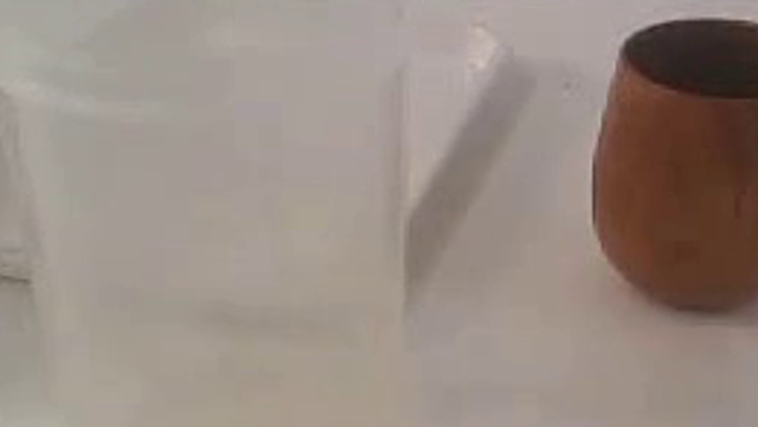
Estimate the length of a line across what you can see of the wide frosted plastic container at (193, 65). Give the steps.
Real size ≈ 8.8 cm
Opposite edges: (30, 229), (402, 234)
Size in the image = sqrt((402 - 30)^2 + (234 - 229)^2) = 372 px
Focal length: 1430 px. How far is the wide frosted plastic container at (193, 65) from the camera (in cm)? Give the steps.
Depth = focal length * real size / size in the image = 1430 * 8.8 / 372 = 33.8 cm
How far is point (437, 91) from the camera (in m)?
0.608
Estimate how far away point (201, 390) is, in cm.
34.4
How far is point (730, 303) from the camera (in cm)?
47.0
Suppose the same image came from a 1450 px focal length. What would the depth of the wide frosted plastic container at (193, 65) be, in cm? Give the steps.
Depth = focal length * real size / size in the image = 1450 * 8.8 / 372 = 34.3 cm
